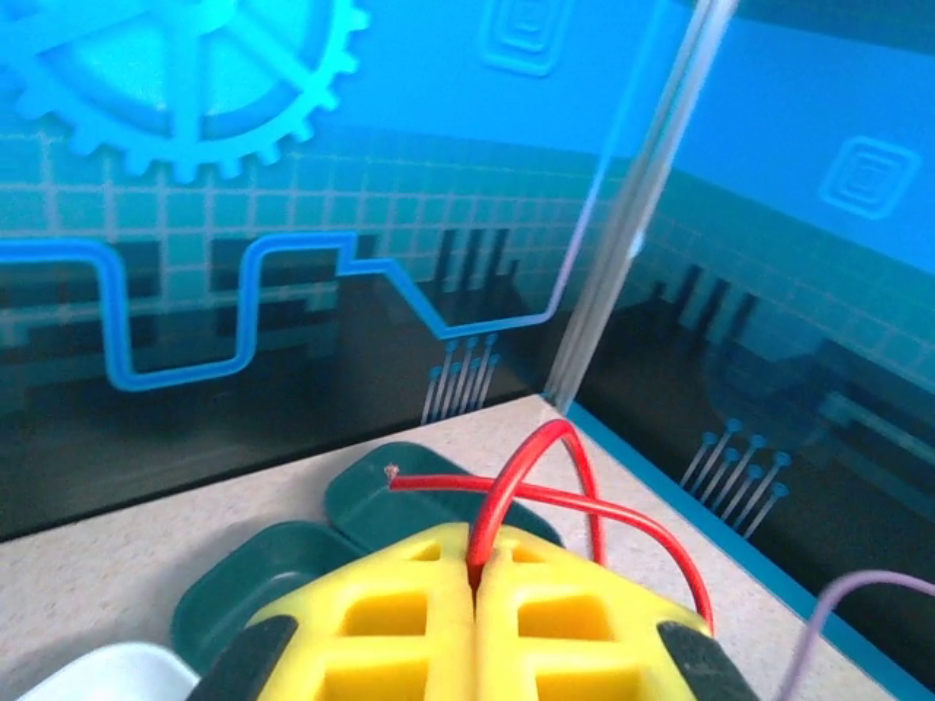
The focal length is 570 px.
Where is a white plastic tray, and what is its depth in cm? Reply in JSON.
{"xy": [127, 671], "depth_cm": 41.6}
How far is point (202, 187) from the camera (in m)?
0.477
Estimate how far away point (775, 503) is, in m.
0.755
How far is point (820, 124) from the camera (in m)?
0.650
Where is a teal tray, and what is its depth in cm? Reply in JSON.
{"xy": [289, 554], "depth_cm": 54.8}
